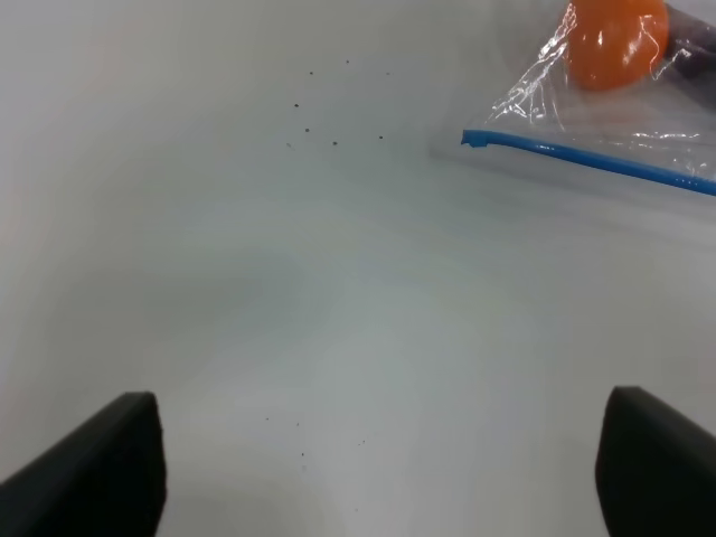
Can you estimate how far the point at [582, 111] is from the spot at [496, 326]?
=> 20.0 centimeters
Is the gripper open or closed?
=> The gripper is open, with its two fingers wide apart.
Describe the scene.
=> A pale, smooth surface with some small dark specks fills most of the view. At the top right is clear plastic with a blue strip along its edge and a rounded orange item showing through it. Two dark, blurry gripper fingers show at the bottom corners.
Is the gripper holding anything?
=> No, there is nothing between the gripper's fingers.
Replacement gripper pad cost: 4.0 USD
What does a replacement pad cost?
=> A replacement gripper pad costs 4.0 USD.
